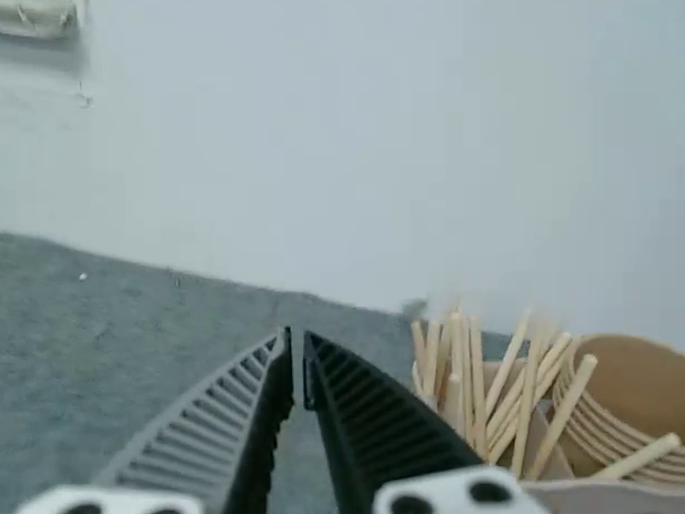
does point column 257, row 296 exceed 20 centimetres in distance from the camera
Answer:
Yes
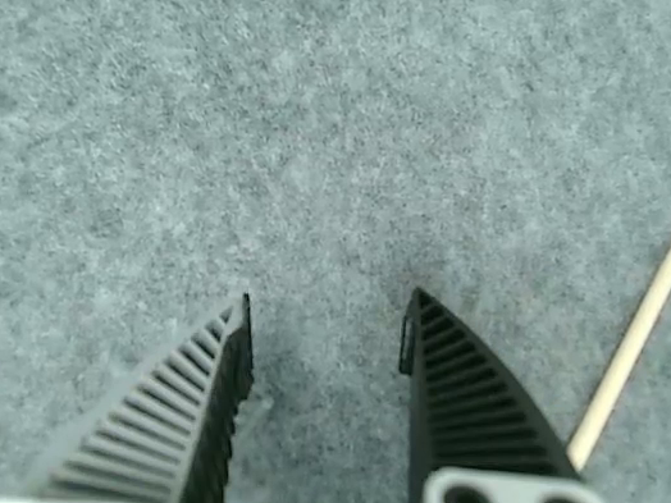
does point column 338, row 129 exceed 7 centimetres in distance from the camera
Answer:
Yes
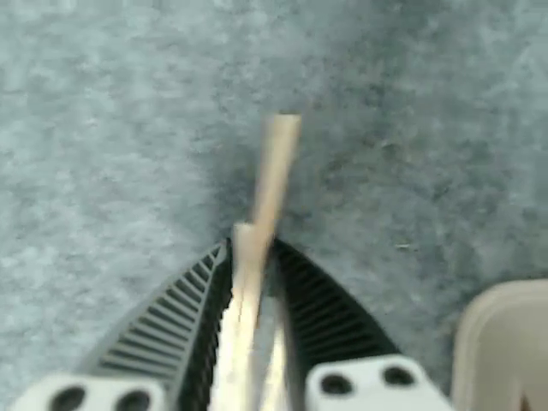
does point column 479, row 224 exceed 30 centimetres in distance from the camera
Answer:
No
